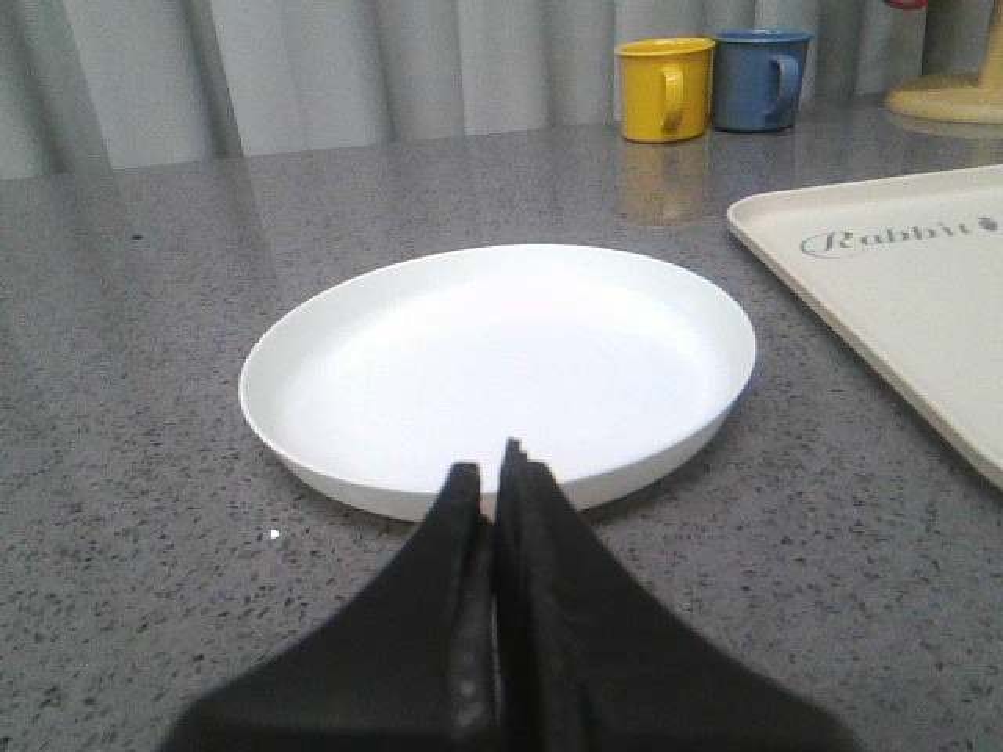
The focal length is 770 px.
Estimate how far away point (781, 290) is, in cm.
34.3
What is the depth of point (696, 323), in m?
0.300
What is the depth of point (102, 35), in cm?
63.2
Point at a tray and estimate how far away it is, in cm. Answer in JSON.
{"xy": [607, 359], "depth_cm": 30.0}
